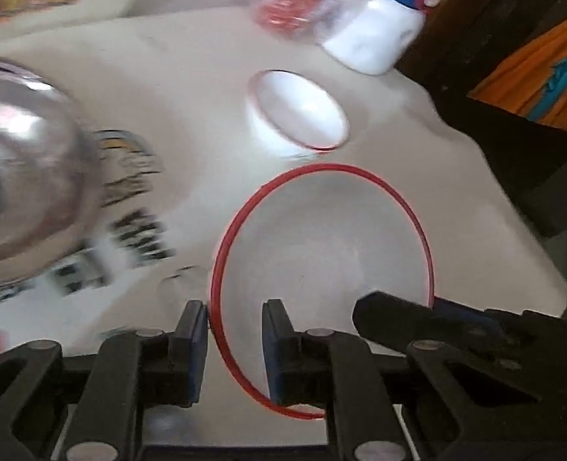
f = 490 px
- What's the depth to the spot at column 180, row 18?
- ~437 millimeters
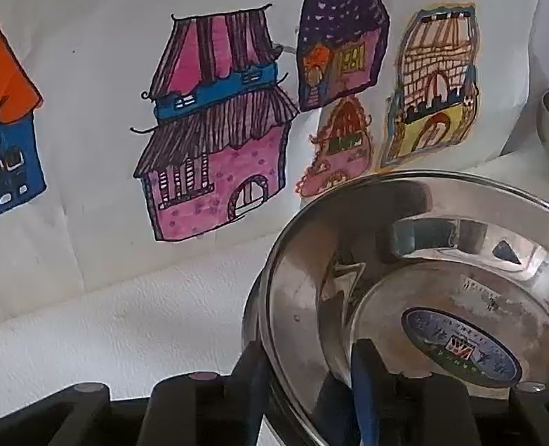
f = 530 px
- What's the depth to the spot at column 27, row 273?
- ~216 millimeters
